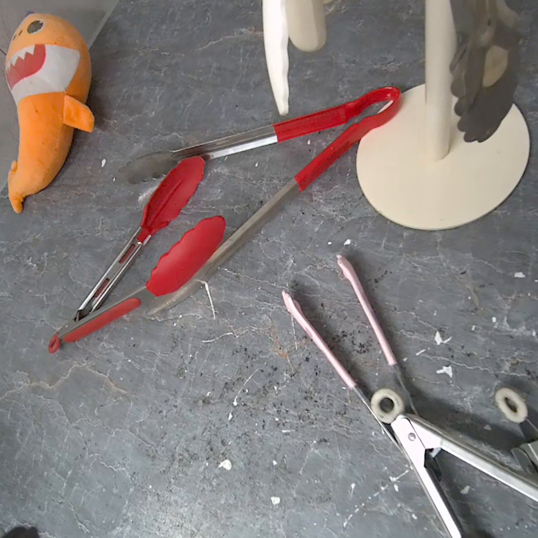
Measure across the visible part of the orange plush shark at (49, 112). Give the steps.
True size ≈ 8.4 cm
Endpoints: (18, 113), (91, 111)
Apparent size = √((91 - 18)² + (113 - 111)²) = 73 px
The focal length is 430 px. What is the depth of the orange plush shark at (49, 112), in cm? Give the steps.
Distance = focal length · true size / apparent size = 430 · 8.4 / 73 = 49.5 cm
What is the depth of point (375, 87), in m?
0.423
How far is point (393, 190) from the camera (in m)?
0.382
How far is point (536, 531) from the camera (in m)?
0.286
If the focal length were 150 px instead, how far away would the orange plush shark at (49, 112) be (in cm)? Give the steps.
Distance = focal length · true size / apparent size = 150 · 8.4 / 73 = 17.3 cm
